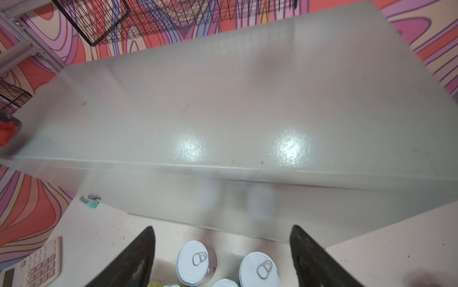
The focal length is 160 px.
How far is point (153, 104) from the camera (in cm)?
18.3
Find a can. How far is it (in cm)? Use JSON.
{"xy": [258, 273], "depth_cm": 30.5}
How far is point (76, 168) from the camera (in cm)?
18.8
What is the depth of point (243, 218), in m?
0.250
